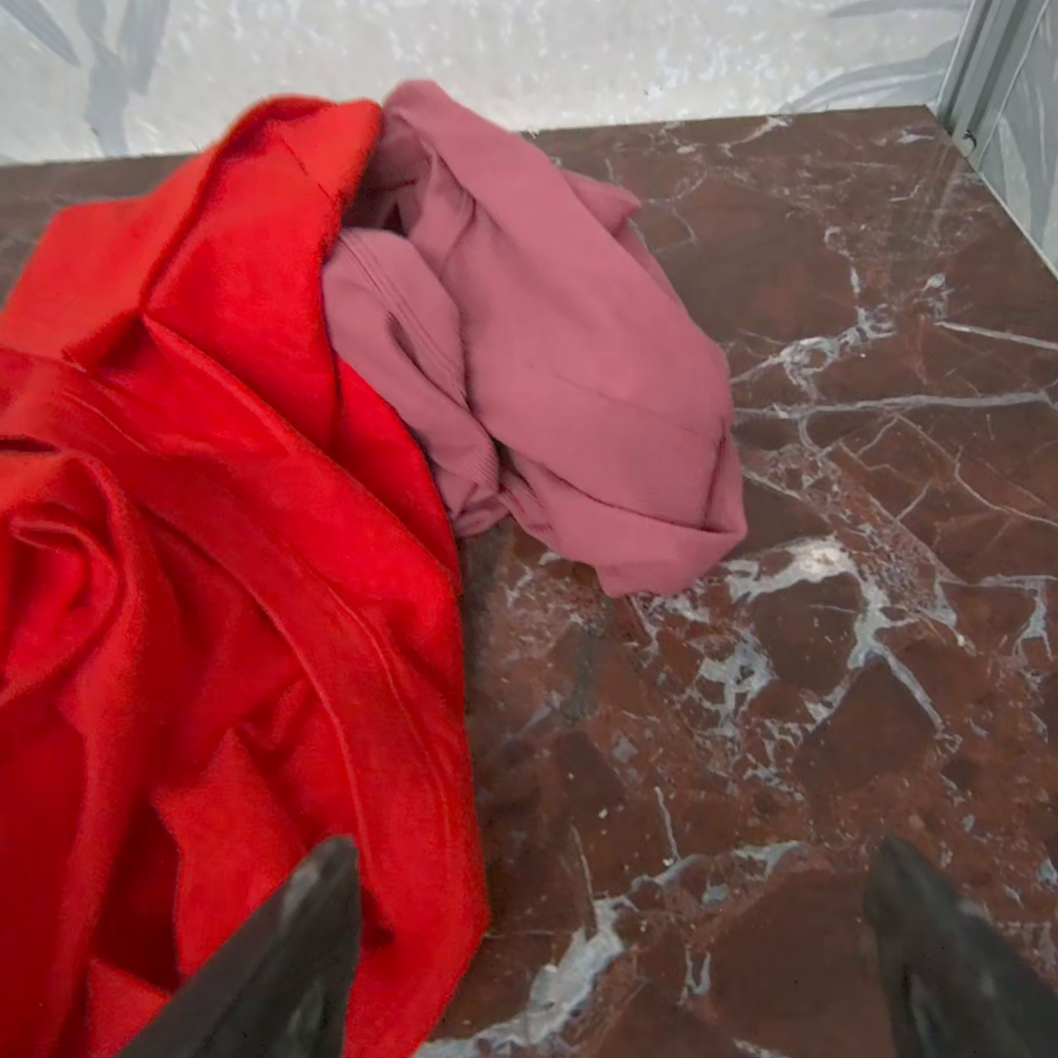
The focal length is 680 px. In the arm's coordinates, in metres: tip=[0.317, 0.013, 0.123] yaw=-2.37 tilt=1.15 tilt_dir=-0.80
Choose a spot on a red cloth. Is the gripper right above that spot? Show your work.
Red cloth: at (225, 450)
Spot straight below the gripper: (603, 973)
Offset right in the image: about -0.127 m
Offset up in the image: about 0.135 m
Image right, in the arm's axes = (cos(yaw), sin(yaw)) = (cos(-2.37), sin(-2.37)) = (-0.717, -0.697)
Image up, in the arm's axes = (-sin(yaw), cos(yaw)) = (0.697, -0.717)
Move = offset right * image right + offset up * image up = -0.127 * (-0.717, -0.697) + 0.135 * (0.697, -0.717) = (0.185, -0.008) m
Target = tip + move = (0.317, 0.013) + (0.185, -0.008) = (0.502, 0.005) m
Distance to move = sqrt(0.185^2 + (-0.008)^2) = 0.185 m
Lined up (within 0.02 m)? 0.185 >= 0.02, so no
